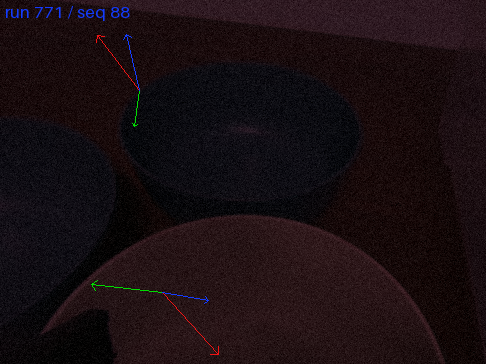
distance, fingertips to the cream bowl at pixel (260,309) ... 14.4 centimetres.
